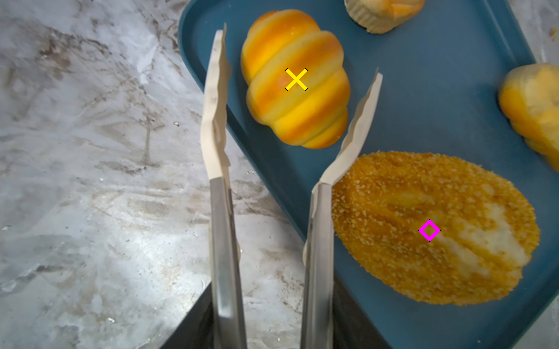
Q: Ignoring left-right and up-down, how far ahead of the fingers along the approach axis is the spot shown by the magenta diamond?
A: 2.3 cm
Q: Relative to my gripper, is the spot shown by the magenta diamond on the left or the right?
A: Right
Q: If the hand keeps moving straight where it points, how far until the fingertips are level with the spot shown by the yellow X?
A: 5.6 cm
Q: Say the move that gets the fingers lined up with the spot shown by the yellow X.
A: Right: 1.3 cm / up: 8.2 cm
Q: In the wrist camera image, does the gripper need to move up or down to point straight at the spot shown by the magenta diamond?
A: Up
